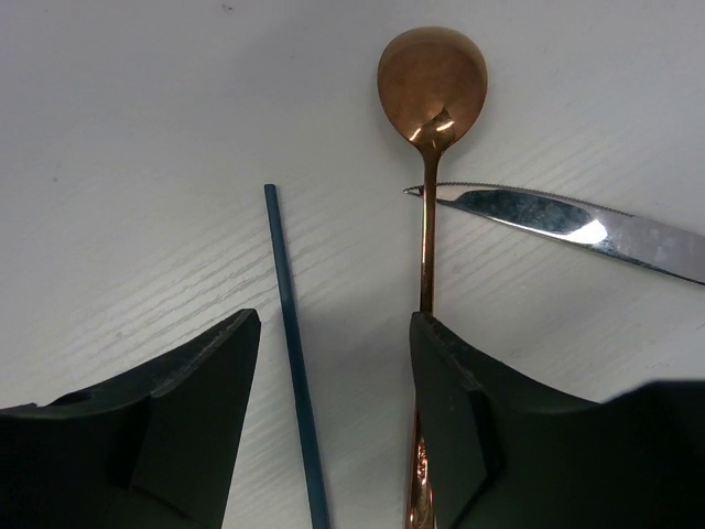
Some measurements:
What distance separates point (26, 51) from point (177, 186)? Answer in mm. My estimate is 85 mm.
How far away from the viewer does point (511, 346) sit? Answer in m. Maybe 0.158 m.
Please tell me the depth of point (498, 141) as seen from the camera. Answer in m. About 0.158 m.
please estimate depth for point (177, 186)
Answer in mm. 167 mm, roughly.
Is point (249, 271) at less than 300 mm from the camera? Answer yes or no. yes
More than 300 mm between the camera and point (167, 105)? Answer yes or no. no
